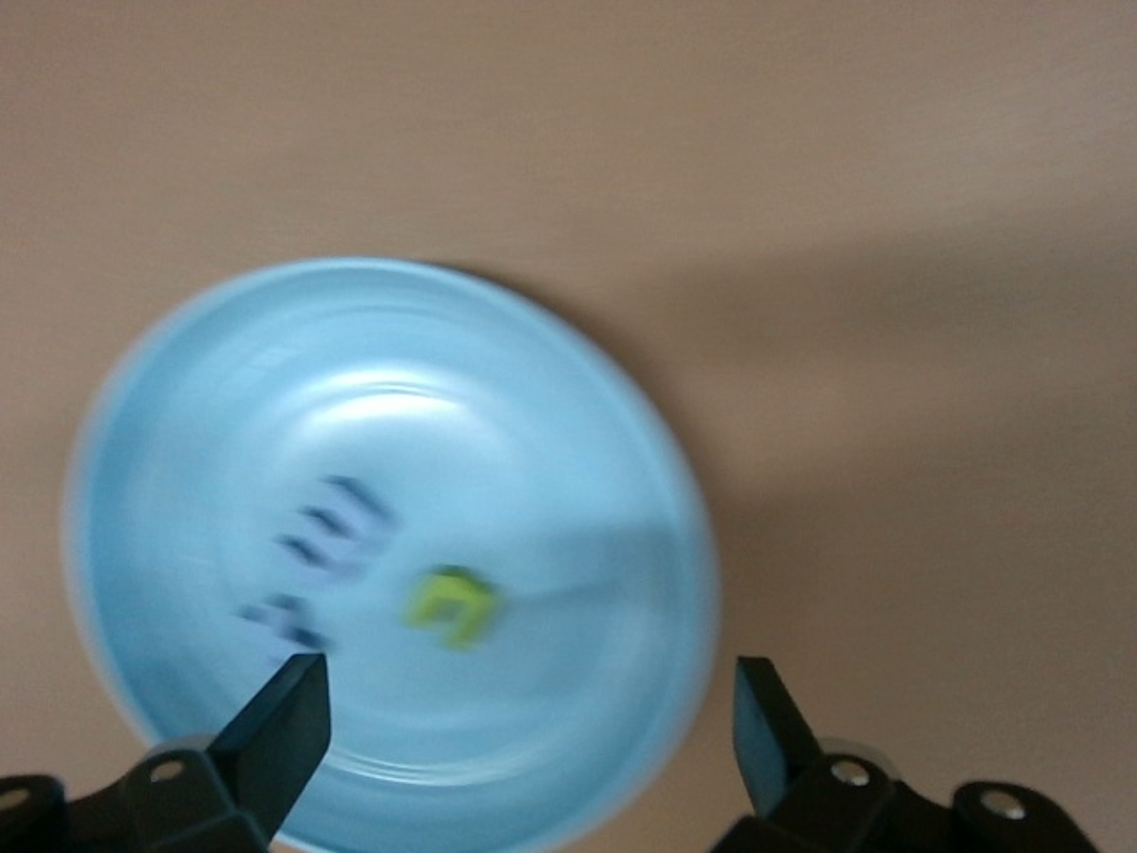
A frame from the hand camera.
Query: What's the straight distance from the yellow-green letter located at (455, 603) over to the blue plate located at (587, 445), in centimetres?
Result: Roughly 6.8 centimetres in a straight line.
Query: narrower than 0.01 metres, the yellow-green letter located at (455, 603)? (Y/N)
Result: N
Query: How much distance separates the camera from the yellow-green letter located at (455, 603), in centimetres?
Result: About 22.4 centimetres.
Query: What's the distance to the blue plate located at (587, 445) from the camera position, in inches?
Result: The camera is 8.3 inches from the blue plate located at (587, 445).
